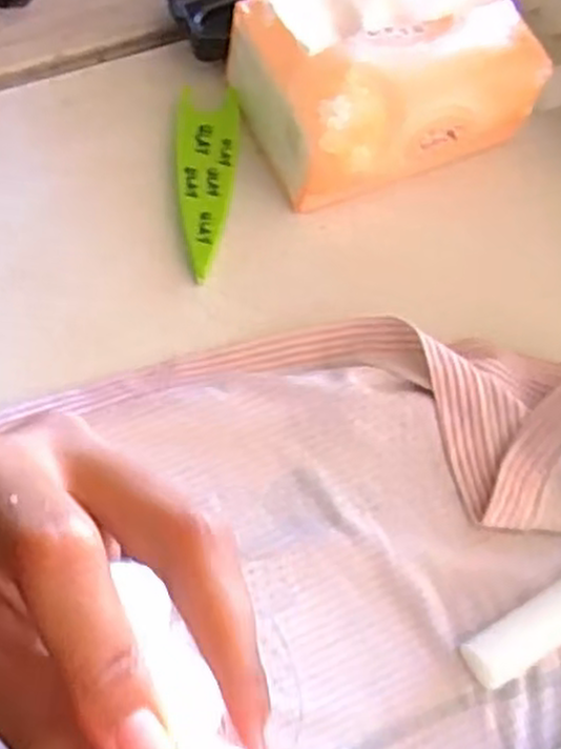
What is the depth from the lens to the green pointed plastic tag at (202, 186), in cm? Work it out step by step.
Opposite edges: (210, 105), (196, 284)
True size across the line of sight ≈ 8.7 cm
Apparent size = √((210 - 196)² + (284 - 105)²) = 180 px
Focal length ≈ 810 px
Depth = focal length × true size / apparent size = 810 × 8.7 / 180 = 39.1 cm
